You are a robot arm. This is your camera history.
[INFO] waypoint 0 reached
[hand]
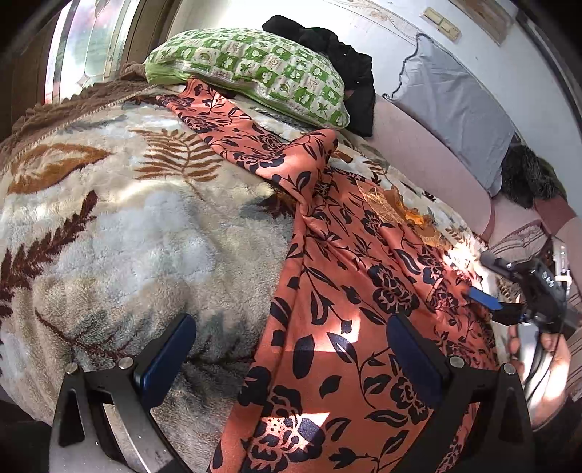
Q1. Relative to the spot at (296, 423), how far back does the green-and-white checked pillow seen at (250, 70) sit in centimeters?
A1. Approximately 23.4 centimeters

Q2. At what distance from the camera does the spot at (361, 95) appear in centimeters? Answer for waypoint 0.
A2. Approximately 50.9 centimeters

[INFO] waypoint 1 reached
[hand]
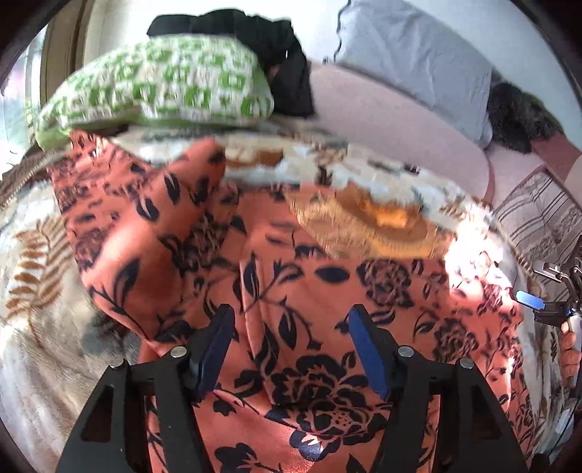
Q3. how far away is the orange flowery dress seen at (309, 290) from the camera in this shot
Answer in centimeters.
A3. Approximately 17.4 centimeters

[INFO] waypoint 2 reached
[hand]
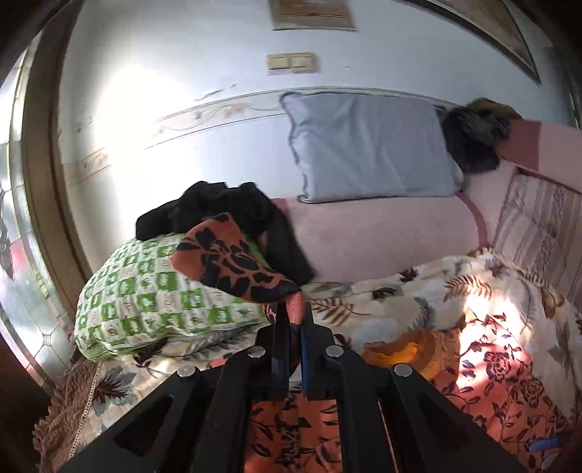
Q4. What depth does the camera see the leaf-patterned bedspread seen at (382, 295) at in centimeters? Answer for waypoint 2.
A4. Approximately 50.8 centimeters

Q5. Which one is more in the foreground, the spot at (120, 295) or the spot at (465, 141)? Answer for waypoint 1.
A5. The spot at (120, 295)

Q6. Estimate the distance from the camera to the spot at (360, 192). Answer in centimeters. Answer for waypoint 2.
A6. Approximately 62.2 centimeters

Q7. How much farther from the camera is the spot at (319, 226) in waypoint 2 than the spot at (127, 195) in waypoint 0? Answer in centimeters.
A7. 41.4 centimeters

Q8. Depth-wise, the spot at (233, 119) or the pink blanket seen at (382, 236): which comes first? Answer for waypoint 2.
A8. The pink blanket seen at (382, 236)

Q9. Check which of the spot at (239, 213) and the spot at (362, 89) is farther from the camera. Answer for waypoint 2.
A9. The spot at (362, 89)

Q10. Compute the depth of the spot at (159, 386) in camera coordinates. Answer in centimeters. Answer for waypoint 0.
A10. Approximately 6.5 centimeters

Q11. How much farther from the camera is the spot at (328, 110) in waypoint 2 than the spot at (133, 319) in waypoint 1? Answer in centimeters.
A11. 46.8 centimeters

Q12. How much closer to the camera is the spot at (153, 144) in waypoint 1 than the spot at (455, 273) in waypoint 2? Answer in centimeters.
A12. 25.2 centimeters

